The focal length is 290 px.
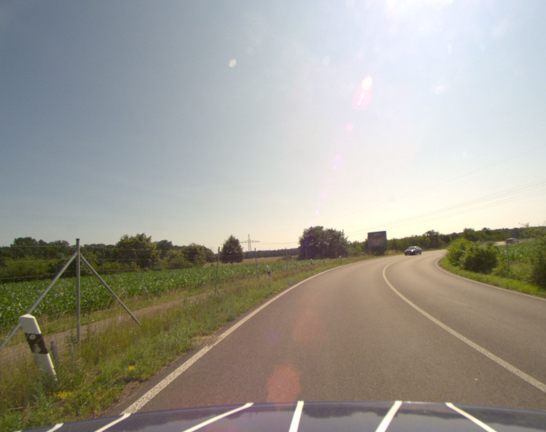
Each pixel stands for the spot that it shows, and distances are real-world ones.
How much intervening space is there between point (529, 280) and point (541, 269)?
51.7 inches

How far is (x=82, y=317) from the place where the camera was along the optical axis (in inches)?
497

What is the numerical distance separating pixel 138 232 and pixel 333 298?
165ft

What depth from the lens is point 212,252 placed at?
72.9m

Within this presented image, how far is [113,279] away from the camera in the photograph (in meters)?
32.1

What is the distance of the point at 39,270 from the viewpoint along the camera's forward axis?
42.3 meters

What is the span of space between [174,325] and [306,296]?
556 centimetres

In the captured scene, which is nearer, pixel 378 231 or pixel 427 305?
pixel 427 305

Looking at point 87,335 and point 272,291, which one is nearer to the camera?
point 87,335

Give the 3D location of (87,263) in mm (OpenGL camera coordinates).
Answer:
(-29021, -7744, -48107)

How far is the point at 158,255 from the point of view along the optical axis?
53.3 m

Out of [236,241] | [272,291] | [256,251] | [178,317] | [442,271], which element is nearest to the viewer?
[178,317]

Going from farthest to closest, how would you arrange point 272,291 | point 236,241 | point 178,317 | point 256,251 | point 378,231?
point 236,241, point 378,231, point 256,251, point 272,291, point 178,317

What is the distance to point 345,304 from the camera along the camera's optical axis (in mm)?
8781

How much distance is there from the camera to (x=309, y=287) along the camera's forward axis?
13049mm

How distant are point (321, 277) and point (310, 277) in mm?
679

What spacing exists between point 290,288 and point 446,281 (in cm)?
829

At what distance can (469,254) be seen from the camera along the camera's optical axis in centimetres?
1773

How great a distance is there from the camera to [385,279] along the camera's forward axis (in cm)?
1538

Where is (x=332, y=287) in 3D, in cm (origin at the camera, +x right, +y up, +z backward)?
(274, -326, -1268)

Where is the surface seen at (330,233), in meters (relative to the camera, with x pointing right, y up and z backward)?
(15.61, -4.57, -76.11)

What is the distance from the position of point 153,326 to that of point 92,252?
169ft
